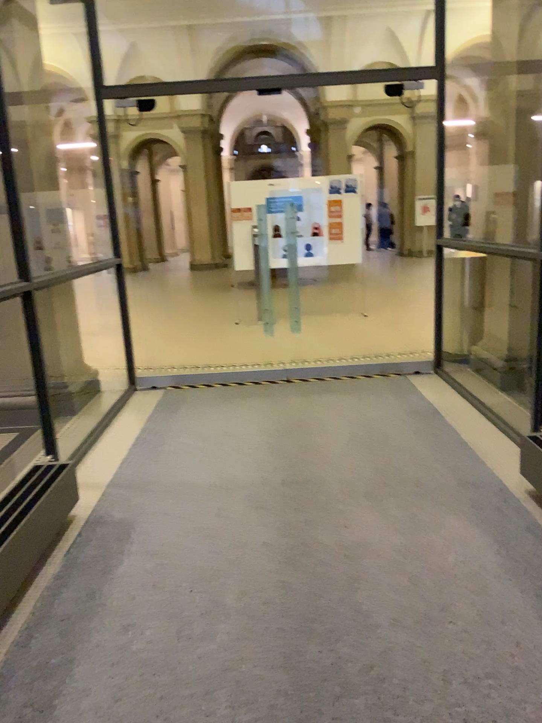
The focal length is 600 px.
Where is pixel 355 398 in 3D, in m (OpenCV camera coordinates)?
(0.65, 0.34, 4.56)

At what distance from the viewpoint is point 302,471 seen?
11.1 ft

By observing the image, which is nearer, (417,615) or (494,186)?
(417,615)

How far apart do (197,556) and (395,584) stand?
2.73 feet

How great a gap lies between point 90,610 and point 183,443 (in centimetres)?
170

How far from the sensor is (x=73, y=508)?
3.03 meters

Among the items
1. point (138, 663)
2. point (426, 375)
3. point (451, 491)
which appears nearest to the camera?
point (138, 663)

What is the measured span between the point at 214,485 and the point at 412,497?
105cm

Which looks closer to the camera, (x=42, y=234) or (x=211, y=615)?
(x=211, y=615)

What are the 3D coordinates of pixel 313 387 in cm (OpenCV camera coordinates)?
(36, 27, 488)

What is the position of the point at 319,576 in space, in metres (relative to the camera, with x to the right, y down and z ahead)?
(0.19, 0.88, 2.37)

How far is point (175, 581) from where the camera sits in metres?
2.38

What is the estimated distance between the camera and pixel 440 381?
4.75 m

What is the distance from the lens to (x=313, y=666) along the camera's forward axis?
1890 millimetres

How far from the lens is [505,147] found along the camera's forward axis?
448 centimetres

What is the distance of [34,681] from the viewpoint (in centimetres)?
189

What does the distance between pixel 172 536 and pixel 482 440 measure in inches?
78.6

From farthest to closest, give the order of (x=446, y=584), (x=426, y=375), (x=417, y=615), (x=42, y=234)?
(x=426, y=375)
(x=42, y=234)
(x=446, y=584)
(x=417, y=615)

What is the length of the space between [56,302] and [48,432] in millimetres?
1460

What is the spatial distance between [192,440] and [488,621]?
2286 mm

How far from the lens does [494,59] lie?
4.38 metres

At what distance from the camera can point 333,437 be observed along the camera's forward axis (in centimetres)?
384
